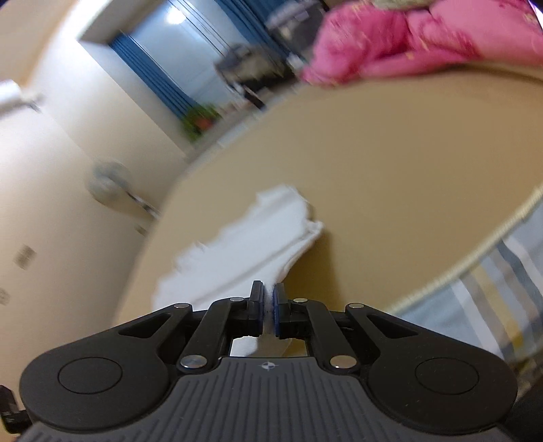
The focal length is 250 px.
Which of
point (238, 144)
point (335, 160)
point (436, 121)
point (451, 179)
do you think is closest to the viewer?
point (451, 179)

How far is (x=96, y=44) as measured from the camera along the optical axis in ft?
5.456

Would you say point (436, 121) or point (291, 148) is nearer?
point (436, 121)

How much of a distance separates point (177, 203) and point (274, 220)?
0.985m

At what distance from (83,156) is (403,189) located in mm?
2750

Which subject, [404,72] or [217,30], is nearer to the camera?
[404,72]

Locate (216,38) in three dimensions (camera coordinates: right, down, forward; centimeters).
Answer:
(-59.1, -211.0, 220.0)

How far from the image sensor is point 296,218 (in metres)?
0.519

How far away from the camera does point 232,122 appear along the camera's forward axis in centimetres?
211.2

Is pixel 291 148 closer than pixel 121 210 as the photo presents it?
Yes

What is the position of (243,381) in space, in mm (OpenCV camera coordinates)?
(-6, 36, 53)

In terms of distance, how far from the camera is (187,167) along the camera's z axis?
228.0 cm

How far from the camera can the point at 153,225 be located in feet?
7.947

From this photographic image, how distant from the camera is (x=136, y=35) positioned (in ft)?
6.630

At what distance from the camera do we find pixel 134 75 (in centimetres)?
210.6

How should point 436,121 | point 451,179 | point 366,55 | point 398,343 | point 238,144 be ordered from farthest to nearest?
point 238,144, point 366,55, point 436,121, point 451,179, point 398,343

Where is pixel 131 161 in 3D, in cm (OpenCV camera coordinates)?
(-135.3, -66.2, 216.3)

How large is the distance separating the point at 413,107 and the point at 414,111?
0.024 meters

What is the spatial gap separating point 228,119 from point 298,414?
2.336 metres

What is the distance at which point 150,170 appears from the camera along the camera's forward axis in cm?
223.7

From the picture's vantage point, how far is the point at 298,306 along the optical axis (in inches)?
3.92

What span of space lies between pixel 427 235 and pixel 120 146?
2.554m

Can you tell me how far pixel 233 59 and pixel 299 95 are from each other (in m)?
1.118
